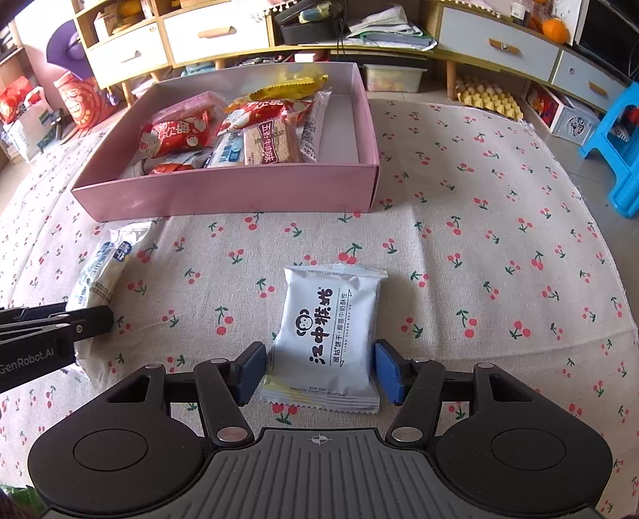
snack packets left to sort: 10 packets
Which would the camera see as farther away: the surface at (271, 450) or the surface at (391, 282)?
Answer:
surface at (391, 282)
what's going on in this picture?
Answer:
a black gripper is reaching toward a white snack packet on a cherry-print tablecloth, with a pink box of wrapped snacks behind it and a cluttered room in the background.
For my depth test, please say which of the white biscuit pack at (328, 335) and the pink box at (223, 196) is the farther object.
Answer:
pink box
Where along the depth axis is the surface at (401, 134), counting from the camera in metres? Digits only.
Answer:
0.260
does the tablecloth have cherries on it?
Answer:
yes, it does
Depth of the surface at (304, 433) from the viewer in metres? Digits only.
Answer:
0.057
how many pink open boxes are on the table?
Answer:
just one
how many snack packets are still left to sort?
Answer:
10 packets
